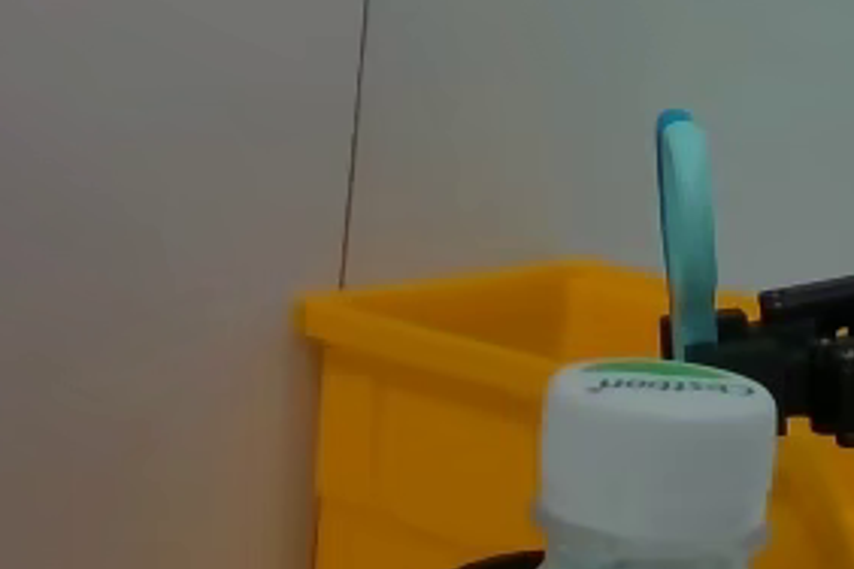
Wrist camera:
A grasp on the bottle cap seen at x=655, y=452 requires a jaw opening of about 30 mm.
The bottle cap seen at x=655, y=452 sits 234 mm from the camera.
